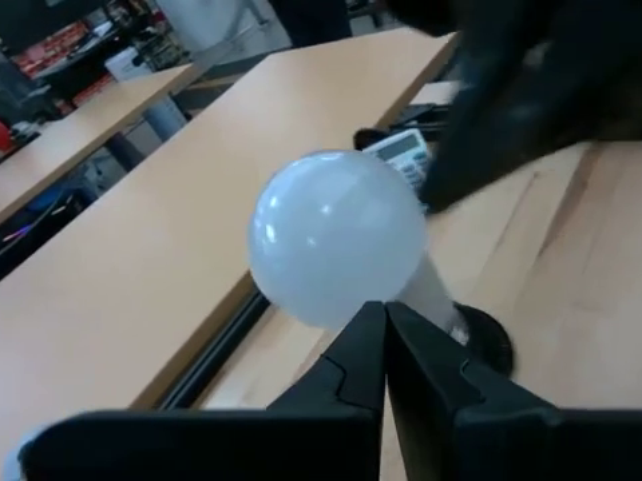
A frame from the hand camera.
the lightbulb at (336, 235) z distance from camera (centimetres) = 10.6
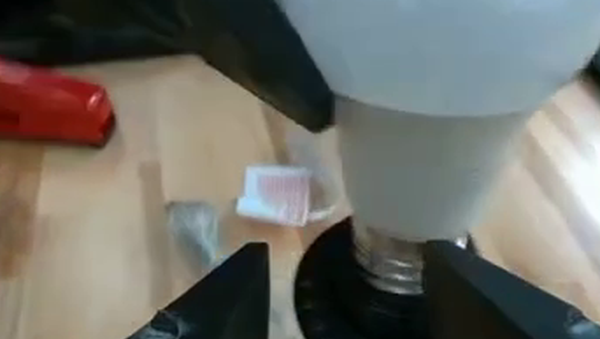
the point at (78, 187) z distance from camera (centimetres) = 44.4
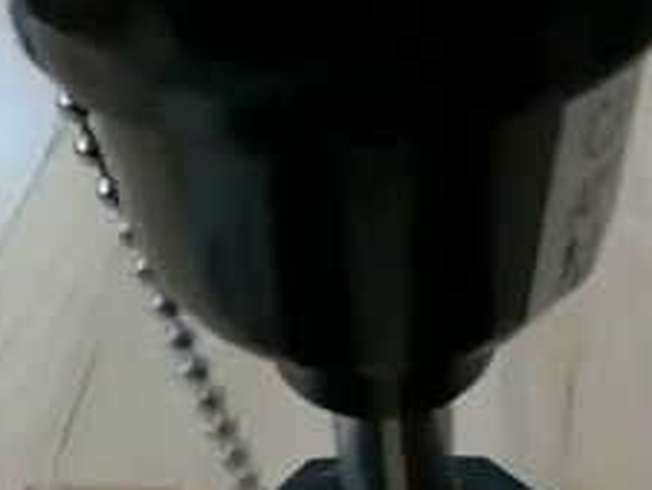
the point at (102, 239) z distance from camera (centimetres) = 34.2
